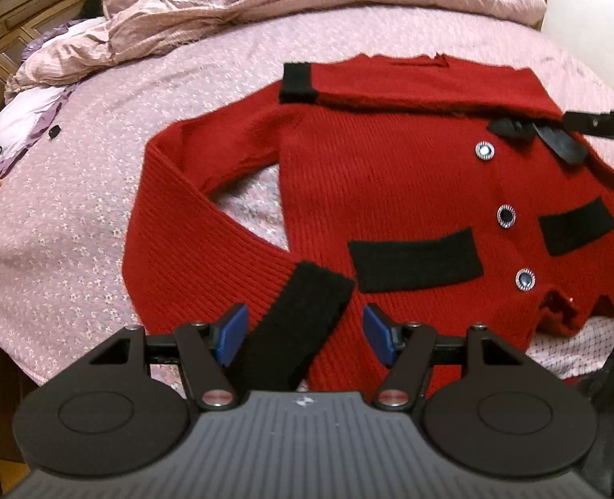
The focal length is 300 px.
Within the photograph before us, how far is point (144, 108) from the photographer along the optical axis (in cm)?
39.1

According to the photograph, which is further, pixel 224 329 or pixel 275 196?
pixel 275 196

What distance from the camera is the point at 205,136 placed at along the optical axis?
11.46 inches

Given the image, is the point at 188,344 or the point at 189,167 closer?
the point at 188,344

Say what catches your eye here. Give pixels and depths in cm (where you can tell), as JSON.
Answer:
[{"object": "small red knit cardigan", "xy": [386, 181], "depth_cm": 25.5}, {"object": "pink floral bedsheet", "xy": [88, 229], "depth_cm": 26.7}, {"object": "black cuff", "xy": [299, 321]}]

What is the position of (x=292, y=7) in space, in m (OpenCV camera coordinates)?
(-0.035, -0.603, 0.562)

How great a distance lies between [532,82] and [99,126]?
72.9 cm

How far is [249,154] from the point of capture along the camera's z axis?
0.259 m

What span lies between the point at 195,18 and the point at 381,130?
60.9 cm

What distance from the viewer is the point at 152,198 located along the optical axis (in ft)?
0.668

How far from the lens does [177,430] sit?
0.048 metres

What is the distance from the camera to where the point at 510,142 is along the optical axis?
0.269 m

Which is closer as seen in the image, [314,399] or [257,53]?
[314,399]

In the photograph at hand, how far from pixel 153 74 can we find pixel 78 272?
44.6cm

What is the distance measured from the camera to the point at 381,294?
0.722 feet

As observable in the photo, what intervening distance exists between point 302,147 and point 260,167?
45 millimetres

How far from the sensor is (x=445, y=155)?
265 millimetres

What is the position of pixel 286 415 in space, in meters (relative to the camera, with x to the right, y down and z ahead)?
(-0.004, 0.035, 0.056)
